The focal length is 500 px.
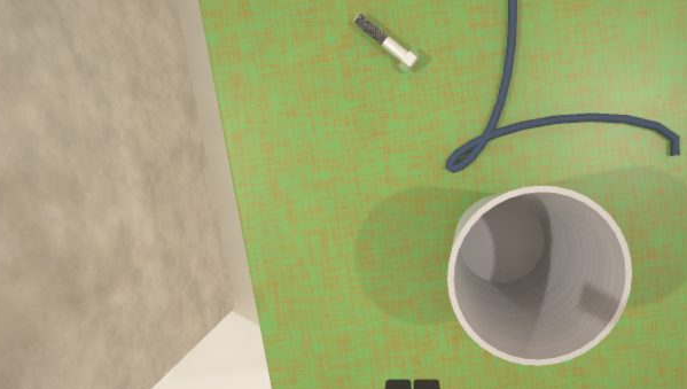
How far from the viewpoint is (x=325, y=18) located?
1.072 feet

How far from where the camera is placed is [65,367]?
2.162ft

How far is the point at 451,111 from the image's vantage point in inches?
12.70

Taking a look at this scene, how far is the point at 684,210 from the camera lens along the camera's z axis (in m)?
0.310

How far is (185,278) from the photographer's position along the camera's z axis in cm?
100.5

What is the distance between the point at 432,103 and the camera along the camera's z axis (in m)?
0.324

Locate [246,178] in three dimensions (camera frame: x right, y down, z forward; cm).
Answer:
(-6.4, -1.1, 34.3)

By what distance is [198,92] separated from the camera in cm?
119.1

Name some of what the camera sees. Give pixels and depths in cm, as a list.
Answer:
- bolt (388, 43): 31.3 cm
- cup (538, 274): 31.1 cm

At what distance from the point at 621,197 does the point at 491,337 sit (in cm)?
14.7

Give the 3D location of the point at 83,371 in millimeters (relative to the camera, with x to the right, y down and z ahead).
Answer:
(-335, 230, 688)

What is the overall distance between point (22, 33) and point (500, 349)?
2.331ft

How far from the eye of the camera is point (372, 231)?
0.336 meters
